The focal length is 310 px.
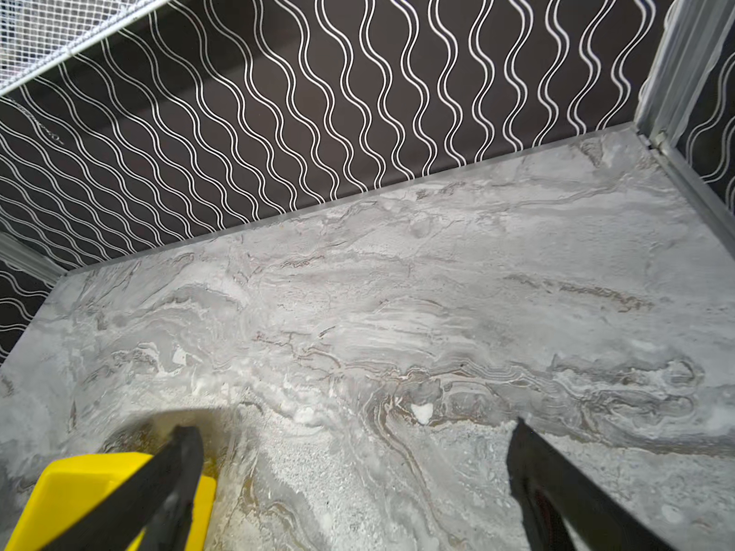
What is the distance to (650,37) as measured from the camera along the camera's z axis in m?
0.357

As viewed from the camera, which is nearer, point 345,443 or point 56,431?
point 345,443

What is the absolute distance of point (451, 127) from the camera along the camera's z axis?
444 mm

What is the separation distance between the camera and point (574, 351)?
11.47 inches

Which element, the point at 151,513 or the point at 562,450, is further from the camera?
the point at 562,450

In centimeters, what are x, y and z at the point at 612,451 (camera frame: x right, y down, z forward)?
(19.1, 12.8, 24.9)

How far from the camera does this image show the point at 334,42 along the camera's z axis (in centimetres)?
36.7

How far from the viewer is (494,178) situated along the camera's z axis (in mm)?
428

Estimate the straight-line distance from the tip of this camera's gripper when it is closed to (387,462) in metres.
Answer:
0.231

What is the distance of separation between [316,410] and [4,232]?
83.3 cm

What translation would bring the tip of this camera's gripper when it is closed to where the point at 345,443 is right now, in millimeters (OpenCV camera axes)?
(-19, 110, 218)

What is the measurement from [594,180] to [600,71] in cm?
13.1

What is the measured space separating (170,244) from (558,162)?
692 millimetres

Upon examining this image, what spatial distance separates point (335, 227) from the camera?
480 mm

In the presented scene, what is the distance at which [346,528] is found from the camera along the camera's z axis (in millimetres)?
277

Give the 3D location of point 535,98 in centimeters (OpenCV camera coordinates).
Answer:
(22.3, -22.1, 41.0)

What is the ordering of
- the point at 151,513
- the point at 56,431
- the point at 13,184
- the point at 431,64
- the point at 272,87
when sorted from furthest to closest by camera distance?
1. the point at 13,184
2. the point at 56,431
3. the point at 272,87
4. the point at 431,64
5. the point at 151,513

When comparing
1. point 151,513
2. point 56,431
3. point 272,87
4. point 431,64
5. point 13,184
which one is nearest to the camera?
point 151,513

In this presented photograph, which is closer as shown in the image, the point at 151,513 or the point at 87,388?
the point at 151,513

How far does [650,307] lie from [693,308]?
3.0cm

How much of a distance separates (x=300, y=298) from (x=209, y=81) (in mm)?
303

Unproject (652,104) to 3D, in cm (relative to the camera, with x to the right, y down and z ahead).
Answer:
(36.3, -20.5, 39.8)

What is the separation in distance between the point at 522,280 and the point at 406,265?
134 millimetres

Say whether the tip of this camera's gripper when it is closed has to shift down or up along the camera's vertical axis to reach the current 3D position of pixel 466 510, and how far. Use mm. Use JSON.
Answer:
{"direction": "down", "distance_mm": 131}

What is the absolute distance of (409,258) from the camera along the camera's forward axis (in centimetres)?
40.6

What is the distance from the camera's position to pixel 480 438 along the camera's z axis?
281mm

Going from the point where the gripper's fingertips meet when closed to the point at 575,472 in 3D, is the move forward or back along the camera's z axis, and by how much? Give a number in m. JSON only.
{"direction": "back", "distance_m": 0.021}
